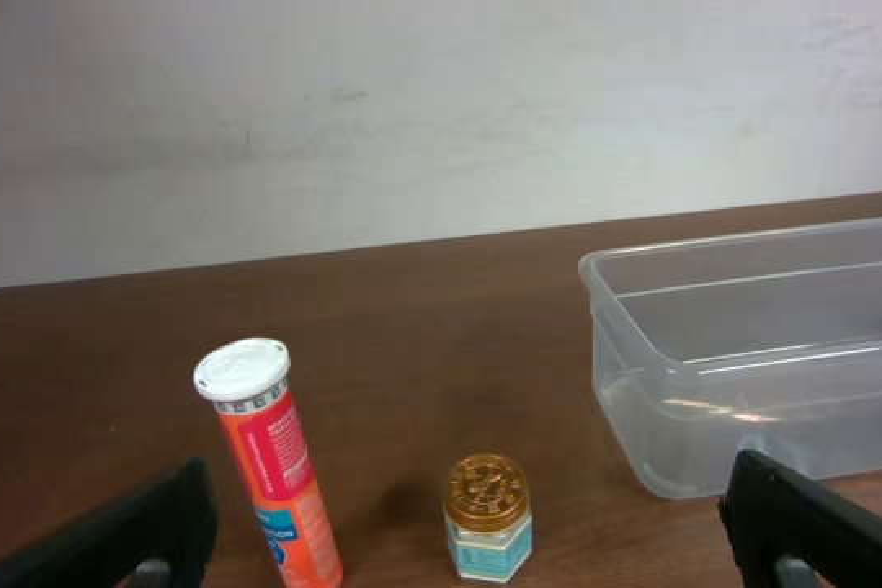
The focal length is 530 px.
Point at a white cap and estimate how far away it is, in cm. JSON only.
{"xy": [242, 368], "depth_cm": 19.7}
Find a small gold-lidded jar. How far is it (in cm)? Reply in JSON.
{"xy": [485, 489], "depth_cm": 24.4}
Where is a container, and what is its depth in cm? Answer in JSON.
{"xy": [747, 361], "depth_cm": 24.8}
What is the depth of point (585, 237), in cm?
61.1
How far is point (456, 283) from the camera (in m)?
0.534
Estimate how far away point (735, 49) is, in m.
0.572
